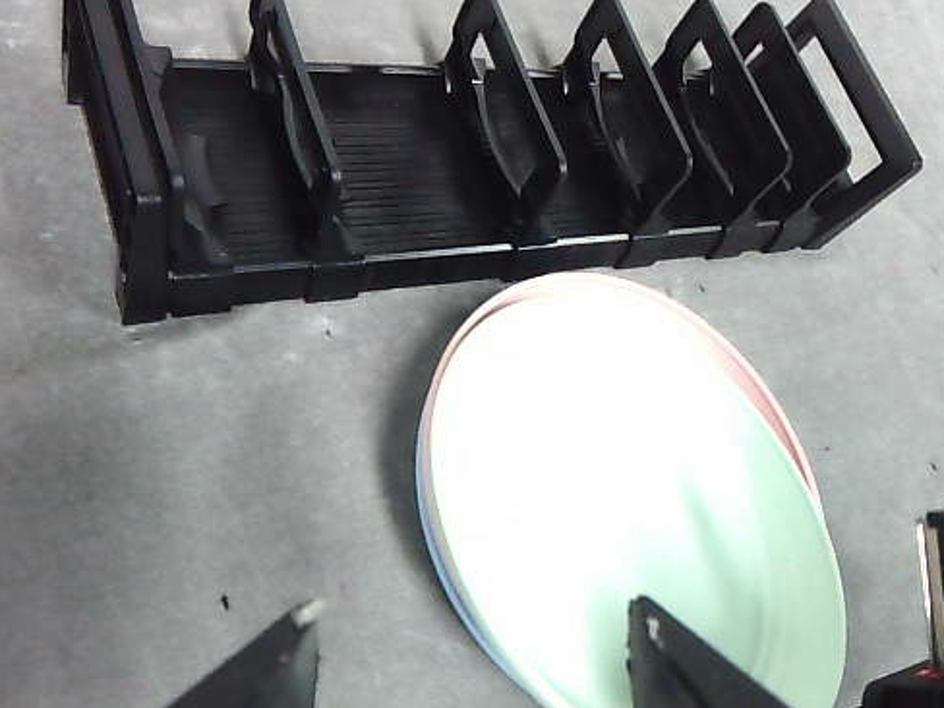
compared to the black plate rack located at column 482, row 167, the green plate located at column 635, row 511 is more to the right in this shot.
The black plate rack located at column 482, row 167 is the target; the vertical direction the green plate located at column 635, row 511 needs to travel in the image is up.
